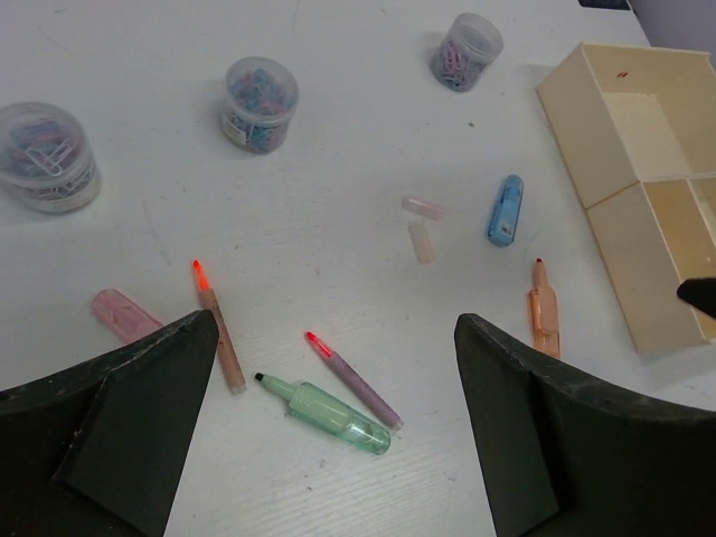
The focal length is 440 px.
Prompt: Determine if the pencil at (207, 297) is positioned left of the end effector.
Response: yes

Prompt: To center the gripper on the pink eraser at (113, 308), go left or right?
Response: left

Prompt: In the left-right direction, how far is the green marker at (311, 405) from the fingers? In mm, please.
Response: 23 mm to the left

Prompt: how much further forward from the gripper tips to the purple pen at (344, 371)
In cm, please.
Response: around 7.8 cm

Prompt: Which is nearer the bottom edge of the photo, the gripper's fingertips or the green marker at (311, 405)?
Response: the green marker at (311, 405)

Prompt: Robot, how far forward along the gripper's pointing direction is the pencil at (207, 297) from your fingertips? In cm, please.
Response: around 11.3 cm

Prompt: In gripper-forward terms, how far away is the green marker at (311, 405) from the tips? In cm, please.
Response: around 4.8 cm

